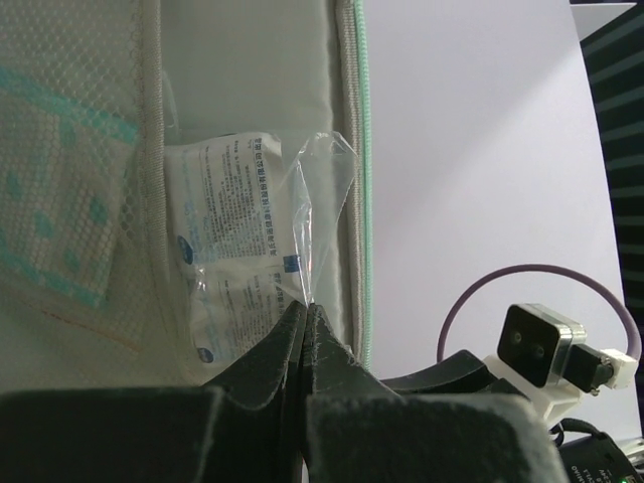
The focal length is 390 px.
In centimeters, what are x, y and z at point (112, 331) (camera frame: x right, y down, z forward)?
(-9.5, 3.8, 17.1)

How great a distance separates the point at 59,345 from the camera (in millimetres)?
181

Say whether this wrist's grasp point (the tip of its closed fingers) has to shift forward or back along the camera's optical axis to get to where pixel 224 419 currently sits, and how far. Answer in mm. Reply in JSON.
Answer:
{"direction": "back", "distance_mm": 110}

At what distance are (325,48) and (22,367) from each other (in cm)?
20.5

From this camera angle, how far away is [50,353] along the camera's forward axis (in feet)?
0.607

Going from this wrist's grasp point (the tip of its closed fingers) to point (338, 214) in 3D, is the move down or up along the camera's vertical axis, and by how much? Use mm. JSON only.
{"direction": "up", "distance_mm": 36}

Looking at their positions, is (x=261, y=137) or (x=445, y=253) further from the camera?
(x=445, y=253)

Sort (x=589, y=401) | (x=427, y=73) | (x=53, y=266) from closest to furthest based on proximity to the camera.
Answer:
(x=53, y=266) → (x=427, y=73) → (x=589, y=401)

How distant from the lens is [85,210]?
0.154 m

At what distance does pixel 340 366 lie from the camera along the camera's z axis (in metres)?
0.085

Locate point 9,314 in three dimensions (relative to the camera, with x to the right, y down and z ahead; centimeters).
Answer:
(-14.9, 3.3, 18.1)

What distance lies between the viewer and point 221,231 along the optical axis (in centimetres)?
14.3

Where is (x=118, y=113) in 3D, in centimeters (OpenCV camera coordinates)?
(-7.8, -4.9, 14.4)

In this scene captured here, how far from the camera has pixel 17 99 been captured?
15.0cm

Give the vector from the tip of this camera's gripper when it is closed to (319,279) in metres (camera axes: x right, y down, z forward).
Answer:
(0.004, -0.010, 0.021)

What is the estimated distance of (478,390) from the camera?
0.234 meters

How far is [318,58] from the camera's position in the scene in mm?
147

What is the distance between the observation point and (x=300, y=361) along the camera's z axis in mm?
89

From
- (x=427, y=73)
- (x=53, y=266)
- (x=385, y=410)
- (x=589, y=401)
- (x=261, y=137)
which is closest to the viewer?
(x=385, y=410)

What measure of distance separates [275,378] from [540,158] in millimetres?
835

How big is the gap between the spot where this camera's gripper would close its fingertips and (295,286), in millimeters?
11

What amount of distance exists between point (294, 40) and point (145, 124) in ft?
0.206

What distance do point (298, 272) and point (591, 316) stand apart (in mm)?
861

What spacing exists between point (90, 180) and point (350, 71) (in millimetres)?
108

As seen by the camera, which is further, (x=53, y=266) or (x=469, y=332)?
(x=469, y=332)

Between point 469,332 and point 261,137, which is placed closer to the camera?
point 261,137

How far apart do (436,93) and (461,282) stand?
14.14 inches
